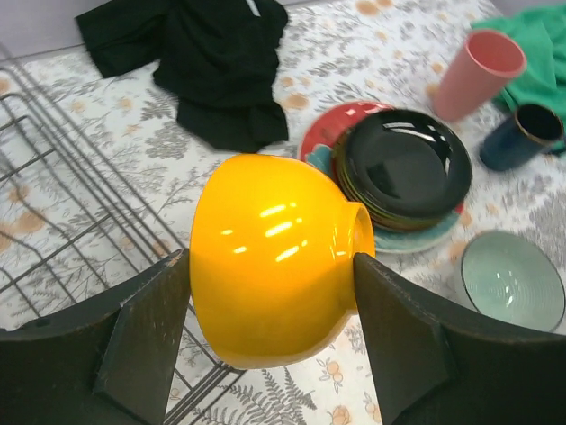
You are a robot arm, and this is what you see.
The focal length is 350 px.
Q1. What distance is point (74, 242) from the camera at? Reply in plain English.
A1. The camera sees point (74, 242) at a depth of 37.0 centimeters.

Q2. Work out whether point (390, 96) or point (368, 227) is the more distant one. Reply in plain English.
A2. Looking at point (390, 96) and point (368, 227), the one further back is point (390, 96).

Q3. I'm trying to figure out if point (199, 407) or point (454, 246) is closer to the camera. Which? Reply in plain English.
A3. Comparing point (199, 407) with point (454, 246), the nearer to the camera is point (199, 407).

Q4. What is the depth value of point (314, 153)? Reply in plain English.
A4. Point (314, 153) is at a depth of 44.0 centimeters.

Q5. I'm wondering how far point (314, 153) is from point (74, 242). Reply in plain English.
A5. Measured point to point, point (74, 242) and point (314, 153) are 29.1 centimeters apart.

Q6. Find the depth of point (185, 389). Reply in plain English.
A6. Point (185, 389) has a depth from the camera of 32.8 centimeters.

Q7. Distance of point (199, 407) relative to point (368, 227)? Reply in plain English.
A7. The distance of point (368, 227) from point (199, 407) is about 25.7 centimeters.

